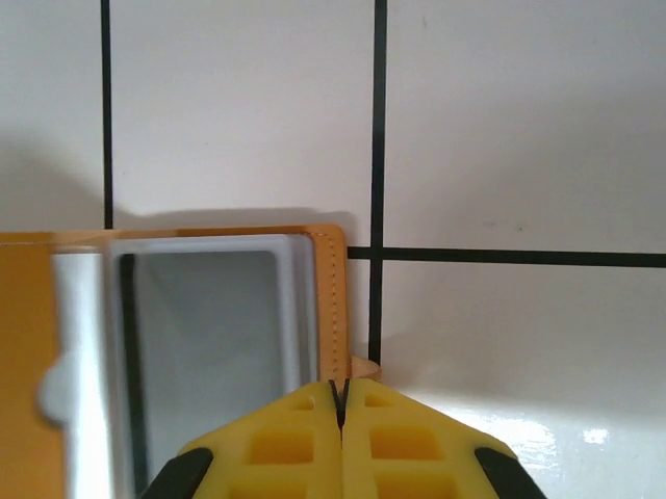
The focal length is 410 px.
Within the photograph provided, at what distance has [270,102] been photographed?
0.444 feet

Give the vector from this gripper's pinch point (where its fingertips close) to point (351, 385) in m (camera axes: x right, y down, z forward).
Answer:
(0.002, -0.007, -0.007)

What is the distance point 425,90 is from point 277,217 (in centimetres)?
6.1

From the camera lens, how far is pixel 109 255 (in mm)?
139

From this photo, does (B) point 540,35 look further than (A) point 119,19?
No

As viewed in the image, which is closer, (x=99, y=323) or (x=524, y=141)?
(x=524, y=141)

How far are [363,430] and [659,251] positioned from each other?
101mm

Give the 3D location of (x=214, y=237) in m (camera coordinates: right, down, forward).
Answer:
(-0.038, -0.005, 0.131)

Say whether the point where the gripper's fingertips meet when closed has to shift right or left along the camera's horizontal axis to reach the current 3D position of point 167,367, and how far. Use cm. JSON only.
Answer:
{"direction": "left", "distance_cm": 5.8}

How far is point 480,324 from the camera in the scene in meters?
0.124

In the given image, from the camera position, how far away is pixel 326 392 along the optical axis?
83mm

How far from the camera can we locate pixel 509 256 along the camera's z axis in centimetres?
12.1

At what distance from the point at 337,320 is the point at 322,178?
46 millimetres

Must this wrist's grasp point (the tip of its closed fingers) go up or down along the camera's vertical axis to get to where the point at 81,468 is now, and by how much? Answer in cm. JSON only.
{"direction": "down", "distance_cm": 4.2}

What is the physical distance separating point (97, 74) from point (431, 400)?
16.4 centimetres

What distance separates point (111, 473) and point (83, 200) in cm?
10.0

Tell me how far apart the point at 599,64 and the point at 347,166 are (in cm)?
7.6

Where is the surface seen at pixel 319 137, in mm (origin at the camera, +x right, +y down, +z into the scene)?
(-4, -37, 132)

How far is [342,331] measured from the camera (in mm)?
128

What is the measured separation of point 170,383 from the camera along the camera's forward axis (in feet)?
0.457

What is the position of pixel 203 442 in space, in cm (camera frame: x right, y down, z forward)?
(-2.1, 3.0, 6.5)

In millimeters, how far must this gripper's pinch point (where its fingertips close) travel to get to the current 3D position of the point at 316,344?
38

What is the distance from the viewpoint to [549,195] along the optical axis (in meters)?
0.118

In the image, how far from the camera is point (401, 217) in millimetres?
128
